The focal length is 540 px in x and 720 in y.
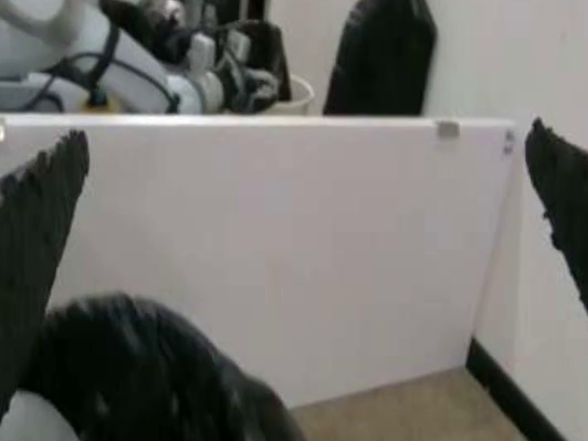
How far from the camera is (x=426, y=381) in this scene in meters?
1.077

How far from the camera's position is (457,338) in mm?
1085

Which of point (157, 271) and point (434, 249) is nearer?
point (157, 271)

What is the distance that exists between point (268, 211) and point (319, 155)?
100mm

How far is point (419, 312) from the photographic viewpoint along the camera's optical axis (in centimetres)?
101.2

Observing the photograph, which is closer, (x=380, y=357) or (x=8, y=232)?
(x=8, y=232)

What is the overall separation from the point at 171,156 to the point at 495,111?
657 millimetres

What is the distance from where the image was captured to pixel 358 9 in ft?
4.342

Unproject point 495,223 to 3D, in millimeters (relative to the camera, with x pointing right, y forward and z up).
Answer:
(376, 1032, -3)

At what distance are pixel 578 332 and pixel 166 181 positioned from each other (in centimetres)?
69.4

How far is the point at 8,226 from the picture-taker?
88mm

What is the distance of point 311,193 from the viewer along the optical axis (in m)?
0.819

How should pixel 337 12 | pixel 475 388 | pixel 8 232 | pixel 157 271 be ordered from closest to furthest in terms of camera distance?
pixel 8 232
pixel 157 271
pixel 475 388
pixel 337 12

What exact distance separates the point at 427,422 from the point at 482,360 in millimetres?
178

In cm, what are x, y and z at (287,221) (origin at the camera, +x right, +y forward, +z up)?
(-1.1, 81.6, -0.1)

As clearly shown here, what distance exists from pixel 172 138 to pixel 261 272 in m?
0.220

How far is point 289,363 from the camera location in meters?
0.906

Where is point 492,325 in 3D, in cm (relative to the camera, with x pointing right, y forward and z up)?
(38.3, 108.3, -15.1)

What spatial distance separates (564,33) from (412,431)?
573mm

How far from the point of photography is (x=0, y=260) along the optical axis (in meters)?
0.085

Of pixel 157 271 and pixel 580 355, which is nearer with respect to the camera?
pixel 157 271

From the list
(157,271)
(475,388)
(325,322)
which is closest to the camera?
(157,271)

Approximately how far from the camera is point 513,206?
3.340 ft
